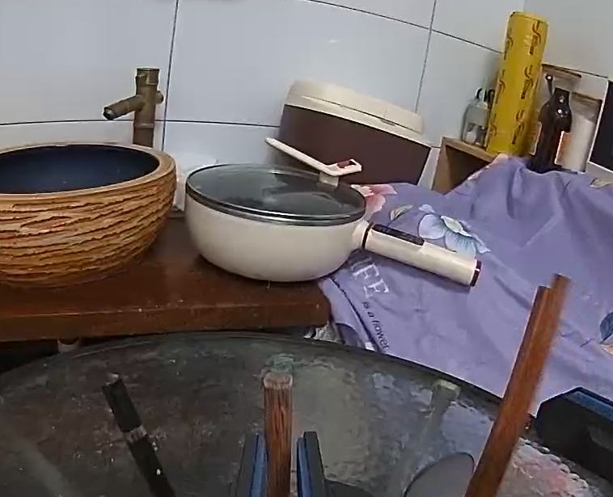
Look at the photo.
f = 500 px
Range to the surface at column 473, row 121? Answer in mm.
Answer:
1202 millimetres.
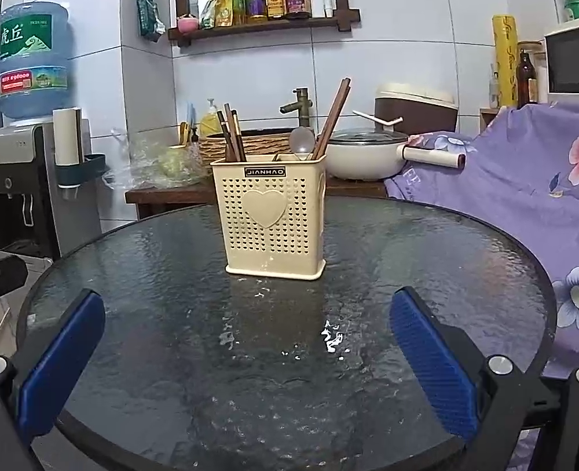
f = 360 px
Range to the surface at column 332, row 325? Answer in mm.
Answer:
369 millimetres.
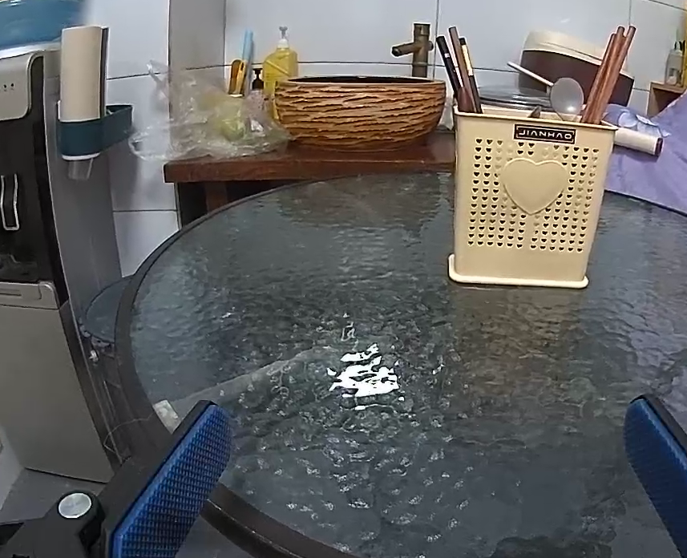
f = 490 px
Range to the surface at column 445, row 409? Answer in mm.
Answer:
290 millimetres.
